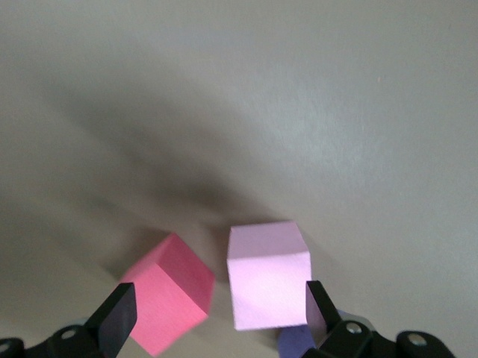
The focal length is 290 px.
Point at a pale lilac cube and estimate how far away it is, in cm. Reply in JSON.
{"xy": [269, 272], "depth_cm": 21.0}
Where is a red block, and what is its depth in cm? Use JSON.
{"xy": [168, 294], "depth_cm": 22.0}
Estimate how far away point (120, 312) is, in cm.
13.0
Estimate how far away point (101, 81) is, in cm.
24.0
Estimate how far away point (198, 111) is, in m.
0.246
